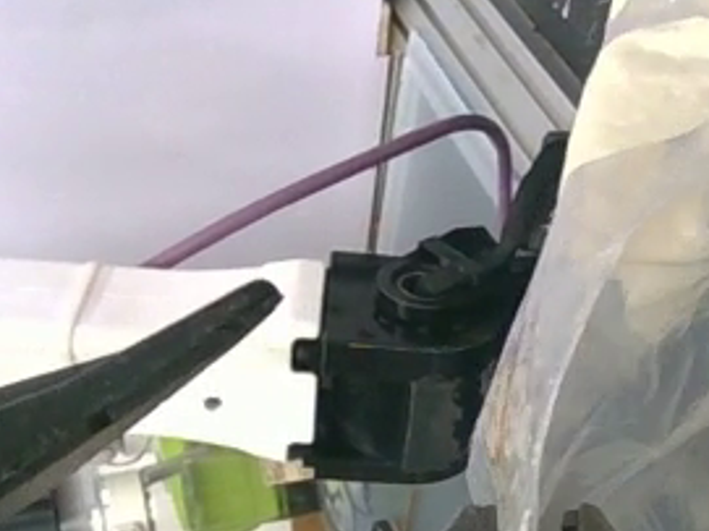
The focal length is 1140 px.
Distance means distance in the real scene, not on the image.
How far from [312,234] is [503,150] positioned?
268mm

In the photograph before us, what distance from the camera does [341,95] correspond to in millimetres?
765

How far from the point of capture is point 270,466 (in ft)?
3.333

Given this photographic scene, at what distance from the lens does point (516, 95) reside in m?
0.591

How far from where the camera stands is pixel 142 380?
7.93 inches

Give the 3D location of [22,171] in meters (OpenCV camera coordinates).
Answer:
(-0.193, -0.054, 0.723)

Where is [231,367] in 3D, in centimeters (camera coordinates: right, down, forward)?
(-4.2, 3.7, 41.4)

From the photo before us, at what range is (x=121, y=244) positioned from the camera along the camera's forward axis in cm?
77.6

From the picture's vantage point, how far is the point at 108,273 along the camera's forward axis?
442mm

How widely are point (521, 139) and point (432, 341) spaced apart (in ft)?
0.682

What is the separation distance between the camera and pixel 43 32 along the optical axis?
67.9 centimetres

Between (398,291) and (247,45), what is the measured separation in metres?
0.346

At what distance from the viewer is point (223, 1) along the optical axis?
27.58 inches

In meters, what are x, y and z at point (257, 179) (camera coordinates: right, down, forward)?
(-0.060, -0.055, 0.782)

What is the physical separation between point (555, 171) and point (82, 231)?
1.176 feet

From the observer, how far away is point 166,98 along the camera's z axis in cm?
72.5

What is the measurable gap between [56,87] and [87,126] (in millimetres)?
31
